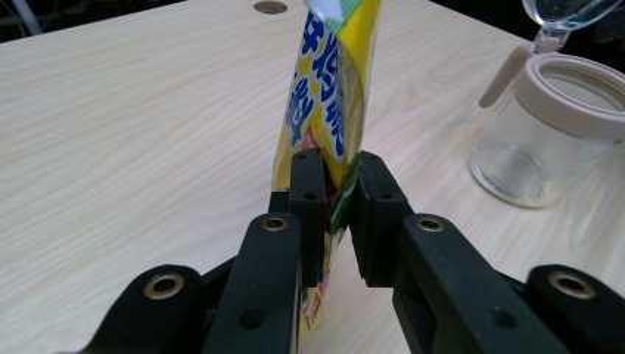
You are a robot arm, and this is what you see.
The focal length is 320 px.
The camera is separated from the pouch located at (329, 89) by 10.3 cm.
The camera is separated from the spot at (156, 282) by 6.0 cm.
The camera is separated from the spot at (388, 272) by 8.6 cm.
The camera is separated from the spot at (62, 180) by 23.4 cm.
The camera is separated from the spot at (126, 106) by 29.4 cm.
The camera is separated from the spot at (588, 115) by 19.0 cm.
